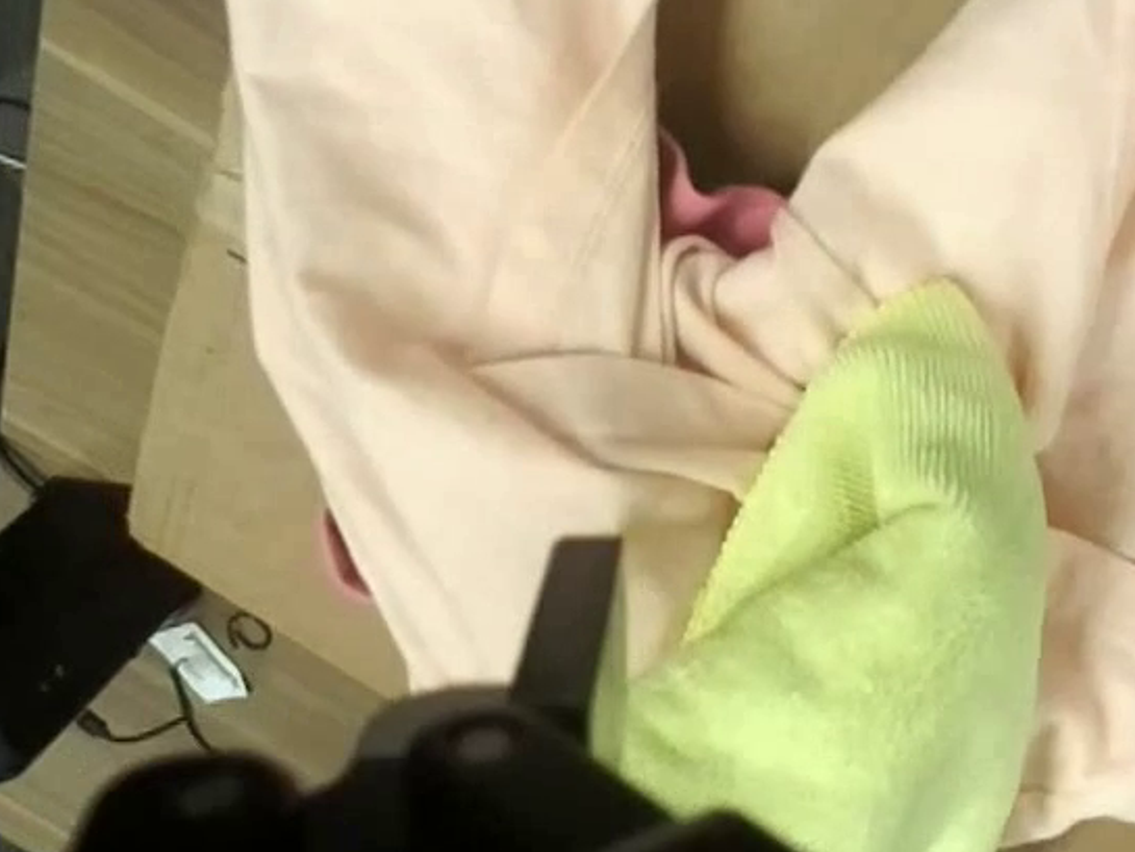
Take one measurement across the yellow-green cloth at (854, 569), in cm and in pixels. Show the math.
Actual span ~ 6.6 cm
Endpoints: (739, 513), (1037, 657)
Span in pixels = sqrt((1037 - 739)**2 + (657 - 513)**2) = 331 px
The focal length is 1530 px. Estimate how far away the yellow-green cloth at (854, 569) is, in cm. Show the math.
Distance from the camera = focal length * actual span / span in pixels = 1530 * 6.6 / 331 = 30.5 cm
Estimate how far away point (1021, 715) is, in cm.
31.3
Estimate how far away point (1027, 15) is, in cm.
29.8
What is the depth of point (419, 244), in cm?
33.2
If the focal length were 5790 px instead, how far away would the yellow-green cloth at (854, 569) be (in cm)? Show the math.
Distance from the camera = focal length * actual span / span in pixels = 5790 * 6.6 / 331 = 115.5 cm
